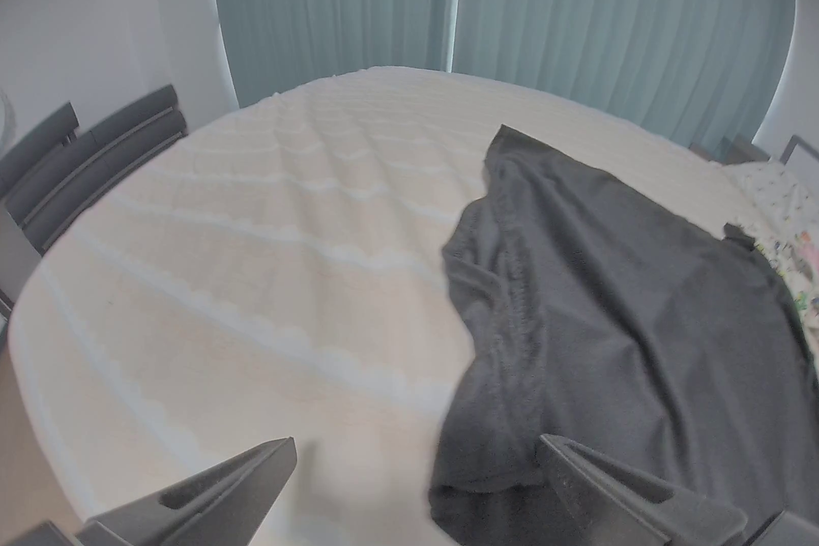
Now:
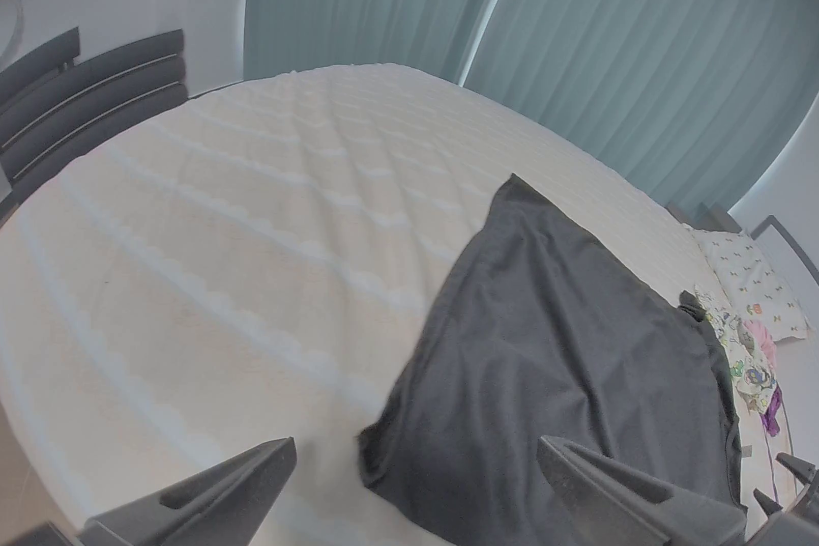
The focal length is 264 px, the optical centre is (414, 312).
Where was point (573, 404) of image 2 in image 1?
[618, 354]
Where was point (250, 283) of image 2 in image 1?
[228, 277]
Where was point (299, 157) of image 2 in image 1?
[280, 160]
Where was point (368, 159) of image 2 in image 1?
[348, 146]
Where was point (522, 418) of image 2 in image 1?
[550, 378]
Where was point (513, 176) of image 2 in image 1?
[503, 127]
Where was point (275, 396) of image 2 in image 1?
[246, 383]
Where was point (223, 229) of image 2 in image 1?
[207, 236]
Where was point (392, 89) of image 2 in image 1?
[374, 87]
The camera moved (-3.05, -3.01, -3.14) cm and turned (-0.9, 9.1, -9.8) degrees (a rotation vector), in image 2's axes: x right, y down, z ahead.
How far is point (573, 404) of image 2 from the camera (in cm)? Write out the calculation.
In image 1: (618, 354)
Lens distortion: too large to triangulate
Estimated depth ≈ 18.0 cm
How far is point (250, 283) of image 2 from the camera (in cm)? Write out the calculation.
In image 1: (228, 277)
Lens distortion: too large to triangulate
Estimated depth ≈ 17.0 cm
